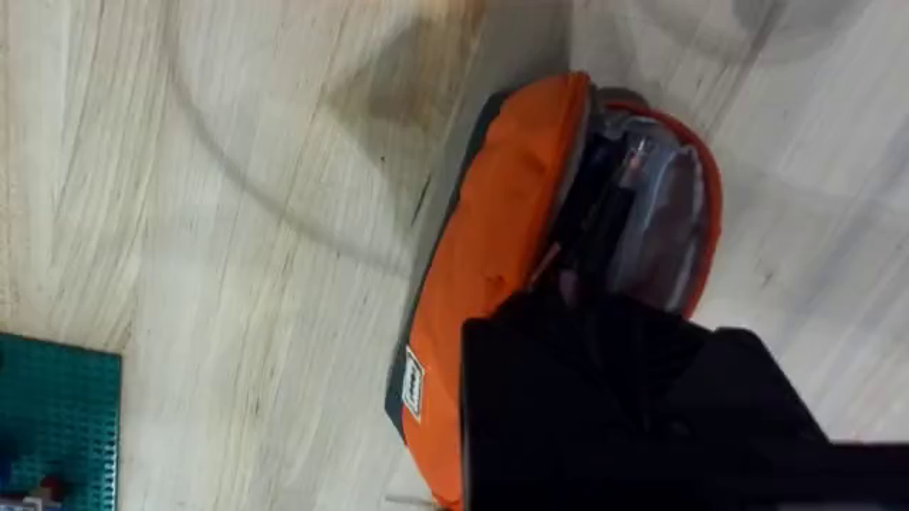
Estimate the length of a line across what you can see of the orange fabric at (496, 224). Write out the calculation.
Real size ≈ 20.6 cm
Endpoints: (418, 465), (543, 80)
Size in pixels = √((543 − 418)² + (465 − 80)²) = 405 px
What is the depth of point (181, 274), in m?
0.294
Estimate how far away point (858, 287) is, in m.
0.313
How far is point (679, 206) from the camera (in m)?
0.214
